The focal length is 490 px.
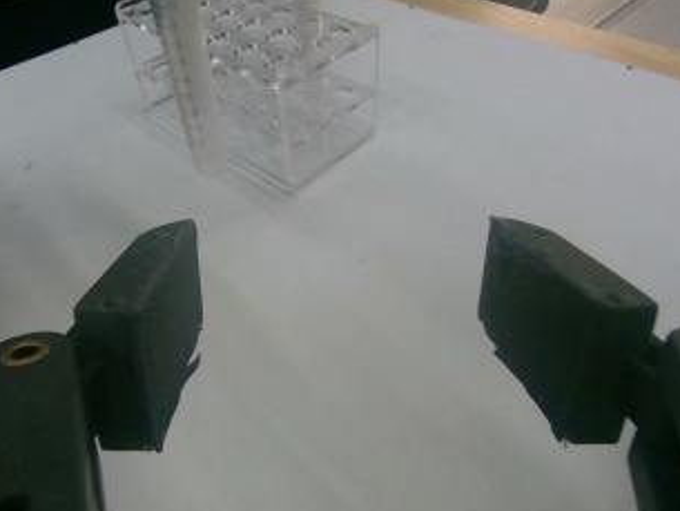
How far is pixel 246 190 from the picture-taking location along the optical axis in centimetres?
29.1

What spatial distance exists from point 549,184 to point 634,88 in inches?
5.40

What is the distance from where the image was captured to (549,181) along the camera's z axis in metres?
0.295

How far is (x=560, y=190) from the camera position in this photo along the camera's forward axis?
0.290 metres

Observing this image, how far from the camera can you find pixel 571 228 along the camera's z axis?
269 mm

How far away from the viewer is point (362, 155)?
0.314 m

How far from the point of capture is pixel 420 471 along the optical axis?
183 millimetres

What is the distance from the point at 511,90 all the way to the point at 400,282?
0.667 feet

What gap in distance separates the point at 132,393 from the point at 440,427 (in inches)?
5.95

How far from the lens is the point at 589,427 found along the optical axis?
78 mm

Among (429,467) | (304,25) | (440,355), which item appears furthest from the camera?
(304,25)

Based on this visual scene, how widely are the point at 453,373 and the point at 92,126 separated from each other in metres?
0.300

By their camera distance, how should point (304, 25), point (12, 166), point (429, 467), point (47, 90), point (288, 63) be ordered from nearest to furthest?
point (429, 467) → point (288, 63) → point (304, 25) → point (12, 166) → point (47, 90)

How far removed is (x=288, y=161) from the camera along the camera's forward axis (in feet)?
0.895

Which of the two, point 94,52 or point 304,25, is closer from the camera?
point 304,25

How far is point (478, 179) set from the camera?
297 millimetres

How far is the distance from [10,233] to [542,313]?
0.292 m

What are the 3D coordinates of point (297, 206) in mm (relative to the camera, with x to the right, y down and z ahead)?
(-25, -29, 282)

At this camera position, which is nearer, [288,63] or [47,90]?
[288,63]

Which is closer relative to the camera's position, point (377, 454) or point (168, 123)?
point (377, 454)

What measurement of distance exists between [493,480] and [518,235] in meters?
0.126

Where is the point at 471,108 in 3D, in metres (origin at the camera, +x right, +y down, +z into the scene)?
(0.092, -0.104, 0.348)

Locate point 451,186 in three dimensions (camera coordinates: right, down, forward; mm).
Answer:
(65, -41, 293)
